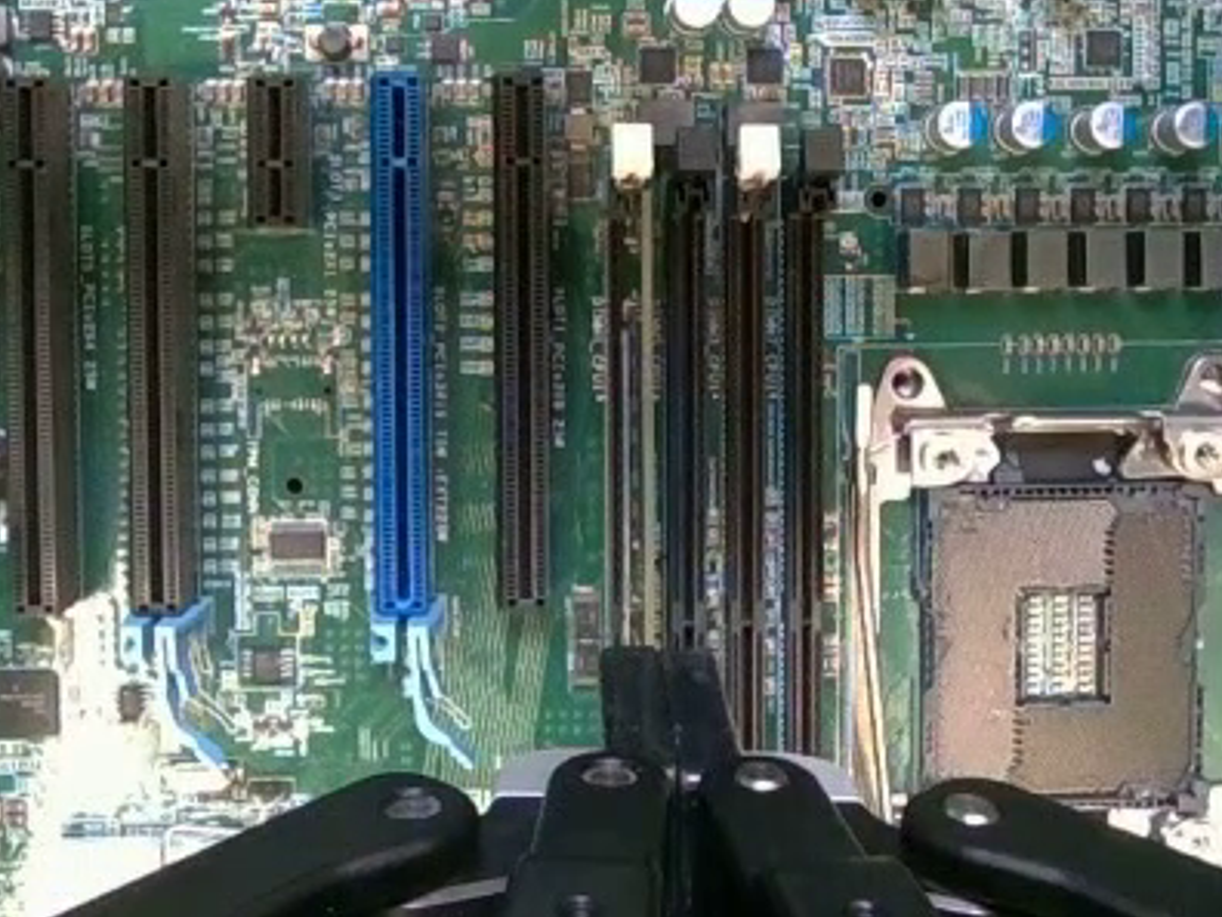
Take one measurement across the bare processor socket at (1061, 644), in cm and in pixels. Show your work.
Actual size ≈ 4.9 cm
Edges: (928, 642), (1193, 646)
Size in pixels = √((1193 - 928)² + (646 - 642)²) = 265 px
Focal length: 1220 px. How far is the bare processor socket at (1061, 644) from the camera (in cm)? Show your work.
Distance = focal length × actual size / size in pixels = 1220 × 4.9 / 265 = 22.6 cm
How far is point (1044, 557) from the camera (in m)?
0.214
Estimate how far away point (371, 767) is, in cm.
21.3
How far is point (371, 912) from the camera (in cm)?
9.3
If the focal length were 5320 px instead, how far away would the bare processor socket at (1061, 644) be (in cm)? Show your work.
Distance = focal length × actual size / size in pixels = 5320 × 4.9 / 265 = 98.4 cm
